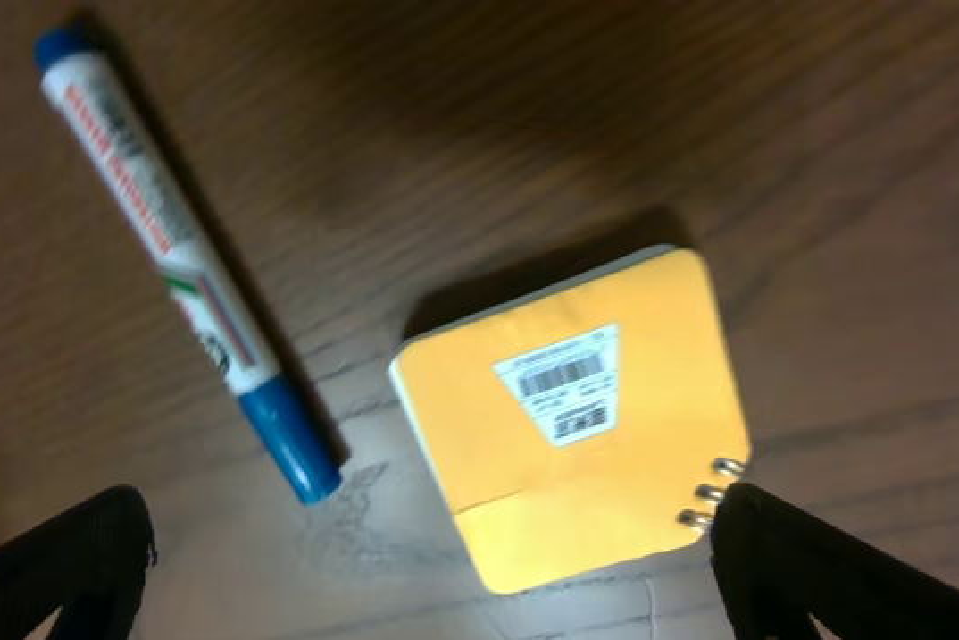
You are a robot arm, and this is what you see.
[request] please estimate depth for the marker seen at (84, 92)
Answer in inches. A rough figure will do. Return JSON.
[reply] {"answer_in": 5}
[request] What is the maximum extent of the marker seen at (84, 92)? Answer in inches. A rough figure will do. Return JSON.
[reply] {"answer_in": 5}
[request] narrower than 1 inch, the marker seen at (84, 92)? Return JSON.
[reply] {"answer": true}
